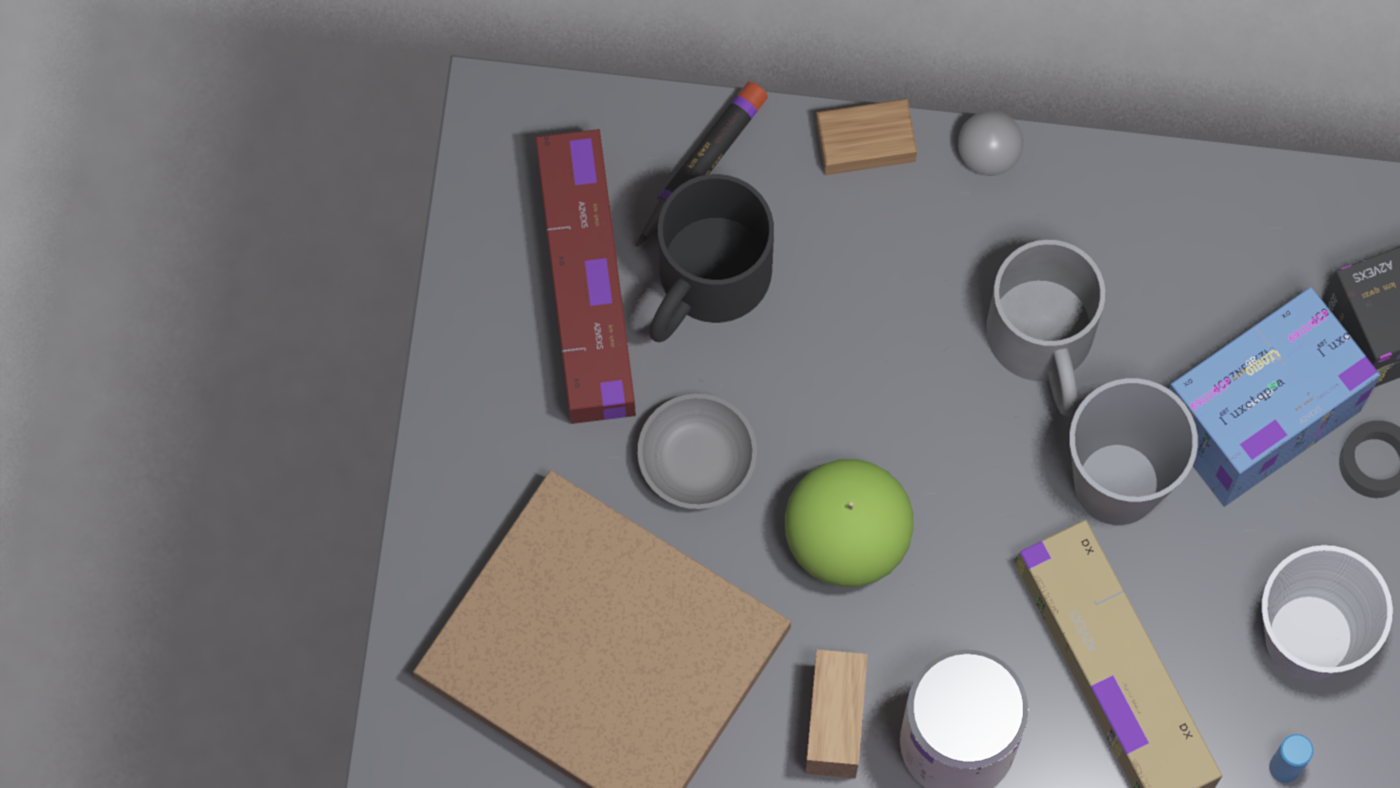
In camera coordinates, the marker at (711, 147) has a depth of 2.75 m.
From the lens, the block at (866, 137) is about 2.75 m away.
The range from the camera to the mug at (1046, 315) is 2.73 m.
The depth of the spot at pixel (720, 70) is 3.51 m.
